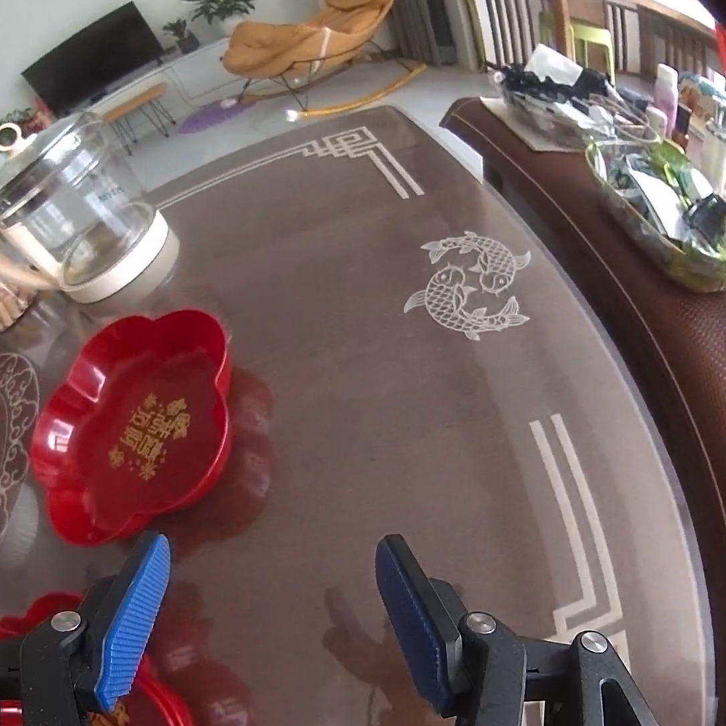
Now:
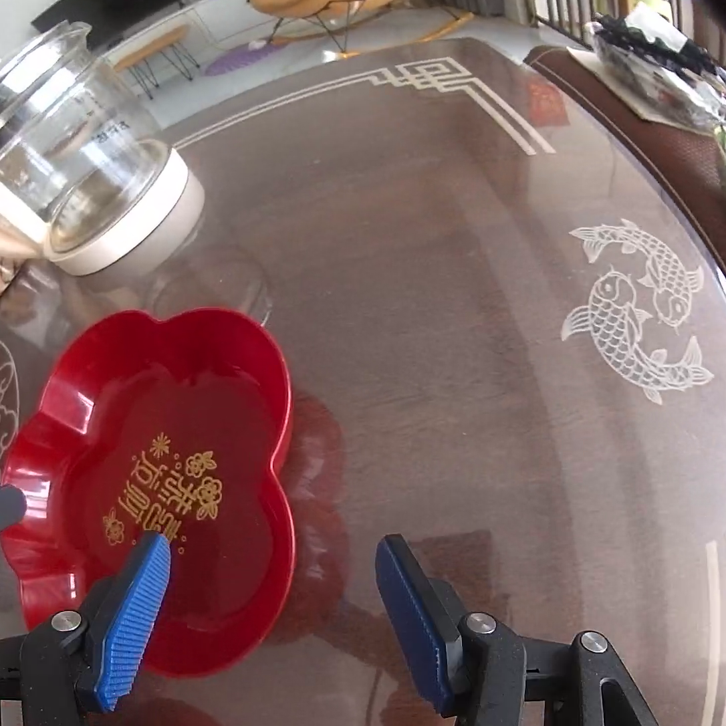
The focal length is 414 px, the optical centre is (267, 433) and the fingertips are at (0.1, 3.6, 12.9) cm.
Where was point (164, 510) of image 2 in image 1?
[152, 438]
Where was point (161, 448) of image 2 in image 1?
[151, 402]
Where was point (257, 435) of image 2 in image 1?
[211, 386]
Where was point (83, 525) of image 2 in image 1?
[94, 460]
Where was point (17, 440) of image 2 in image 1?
[43, 412]
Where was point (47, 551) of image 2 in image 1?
[66, 477]
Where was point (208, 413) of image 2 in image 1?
[182, 377]
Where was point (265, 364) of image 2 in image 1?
[217, 340]
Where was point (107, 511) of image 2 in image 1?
[112, 447]
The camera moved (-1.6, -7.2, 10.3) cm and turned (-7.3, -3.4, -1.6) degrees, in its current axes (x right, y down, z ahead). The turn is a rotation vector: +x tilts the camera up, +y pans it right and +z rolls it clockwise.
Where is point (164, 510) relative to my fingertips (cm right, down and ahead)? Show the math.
Same point in image 1: (152, 438)
Lens distortion: small
Corrected for the turn = (152, 438) rotated by (7.3, 3.4, 1.6) degrees = (178, 382)
Shift in y = 382 - 510 = -128 px
Pixels from centre = 382 - 433 = -51 px
Depth = (focal length × move down - pixels from centre × move ahead) / shift = (414 × (-7.2) - (-51) × 10.3) / (-128) = (-2980.8 - (-525.3)) / (-128) = -2455.5 / (-128) = 19.2 cm
Right of the camera ≈ -4.9 cm
Down from the camera ≈ 3.7 cm
Offset = (right, down, depth) - fingertips = (-4.9, 3.7, 19.2) - (0.1, 3.6, 12.9) = (-5.0, 0.1, 6.3) cm
Would the fingertips close on that exact spot? no
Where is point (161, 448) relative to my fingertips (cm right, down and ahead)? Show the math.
Same point in image 1: (151, 402)
Lens distortion: small
Corrected for the turn = (151, 402) rotated by (7.3, 3.4, 1.6) degrees = (177, 346)
Shift in y = 346 - 448 = -102 px
Pixels from centre = 346 - 433 = -87 px
Depth = (focal length × move down - pixels from centre × move ahead) / shift = (414 × (-7.2) - (-87) × 10.3) / (-102) = (-2980.8 - (-896.1)) / (-102) = -2084.7 / (-102) = 20.4 cm
Right of the camera = (x - centre x) × depth / focal length = (161 - 267) × 20.4 / 414 = -5.2 cm
Down from the camera = (y - centre y) × depth / focal length = (448 - 433) × 20.4 / 414 = 0.7 cm
Offset = (right, down, depth) - fingertips = (-5.2, 0.7, 20.4) - (0.1, 3.6, 12.9) = (-5.3, -2.9, 7.5) cm
Would the fingertips close on that exact spot? no
